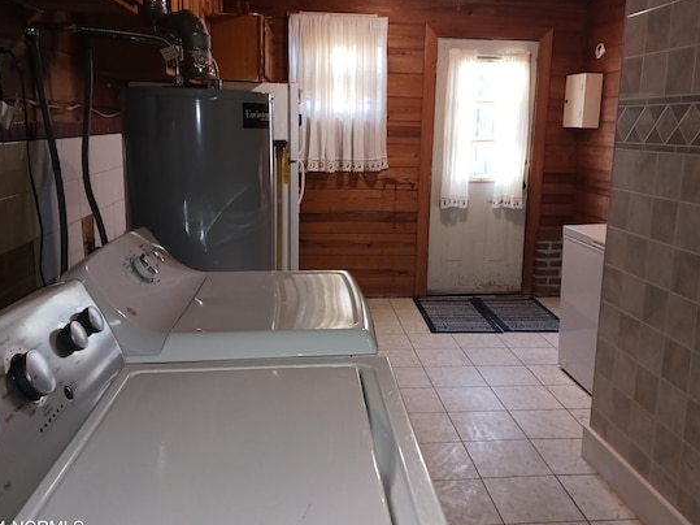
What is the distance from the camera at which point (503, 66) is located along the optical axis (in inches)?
178

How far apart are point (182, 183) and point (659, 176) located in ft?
5.14

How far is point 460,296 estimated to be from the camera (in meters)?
4.87

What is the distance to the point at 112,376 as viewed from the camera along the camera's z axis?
3.67 ft

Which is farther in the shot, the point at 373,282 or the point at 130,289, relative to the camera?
the point at 373,282

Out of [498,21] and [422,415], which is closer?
[422,415]

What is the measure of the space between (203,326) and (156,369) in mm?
156

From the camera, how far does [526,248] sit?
4.81 metres

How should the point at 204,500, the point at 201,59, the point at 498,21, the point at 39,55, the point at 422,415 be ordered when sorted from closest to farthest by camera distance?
the point at 204,500 < the point at 39,55 < the point at 201,59 < the point at 422,415 < the point at 498,21

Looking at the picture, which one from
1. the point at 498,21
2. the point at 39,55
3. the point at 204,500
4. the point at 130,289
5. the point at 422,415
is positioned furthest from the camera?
the point at 498,21

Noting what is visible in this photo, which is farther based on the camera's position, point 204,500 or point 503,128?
point 503,128

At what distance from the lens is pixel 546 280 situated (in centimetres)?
485

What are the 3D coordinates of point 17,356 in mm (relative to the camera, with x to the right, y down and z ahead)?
(-467, 132, 887)

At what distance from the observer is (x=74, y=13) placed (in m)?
1.94

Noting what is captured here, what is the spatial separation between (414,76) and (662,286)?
2869 millimetres

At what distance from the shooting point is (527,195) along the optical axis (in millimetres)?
4712

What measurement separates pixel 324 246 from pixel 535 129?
1.82 m

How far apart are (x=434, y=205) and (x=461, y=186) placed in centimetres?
26

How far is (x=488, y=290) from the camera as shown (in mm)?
4926

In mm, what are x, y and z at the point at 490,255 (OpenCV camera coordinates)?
(1112, -58, 4859)

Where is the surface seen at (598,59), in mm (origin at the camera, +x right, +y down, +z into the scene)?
(1751, -1435, 4267)

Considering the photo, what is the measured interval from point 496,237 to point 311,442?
4.13 metres

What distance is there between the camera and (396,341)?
153 inches
